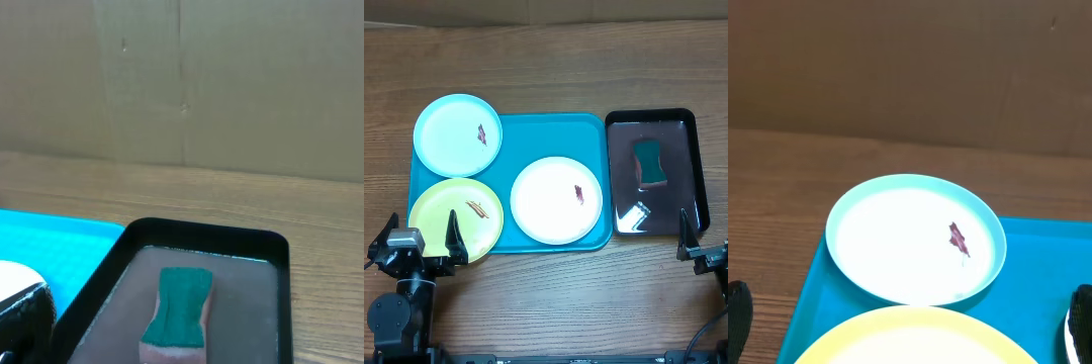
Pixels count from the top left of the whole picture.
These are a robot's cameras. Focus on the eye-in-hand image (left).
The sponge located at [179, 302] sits 22 cm from the gripper's fingertips.
